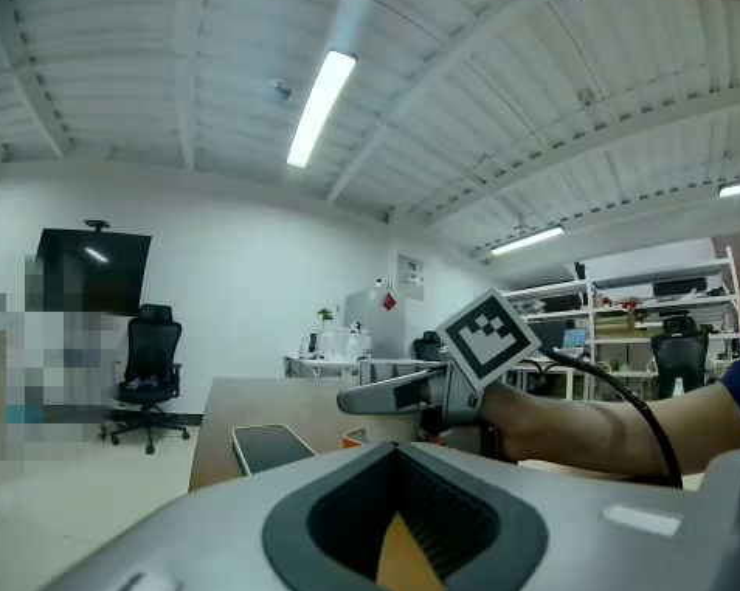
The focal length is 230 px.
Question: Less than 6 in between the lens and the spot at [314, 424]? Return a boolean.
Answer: false

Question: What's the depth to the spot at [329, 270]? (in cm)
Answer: 293.8 cm

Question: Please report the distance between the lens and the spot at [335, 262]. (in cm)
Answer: 300.7 cm

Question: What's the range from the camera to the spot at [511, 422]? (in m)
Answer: 0.155 m

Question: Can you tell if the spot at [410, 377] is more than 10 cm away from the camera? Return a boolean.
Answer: true

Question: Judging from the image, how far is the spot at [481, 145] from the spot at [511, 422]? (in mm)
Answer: 2824 mm

